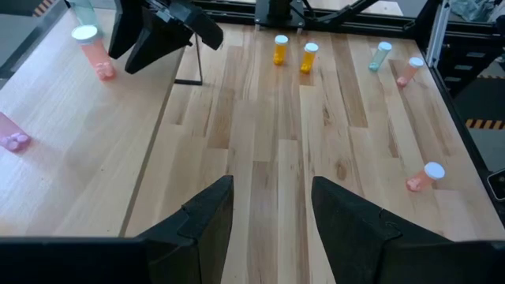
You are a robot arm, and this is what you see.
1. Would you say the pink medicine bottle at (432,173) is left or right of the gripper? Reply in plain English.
That's right.
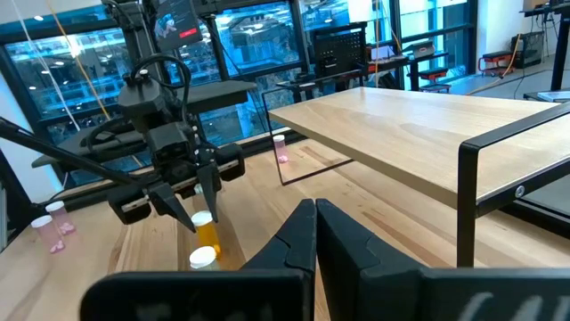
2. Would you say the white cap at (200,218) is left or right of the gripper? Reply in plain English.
That's left.
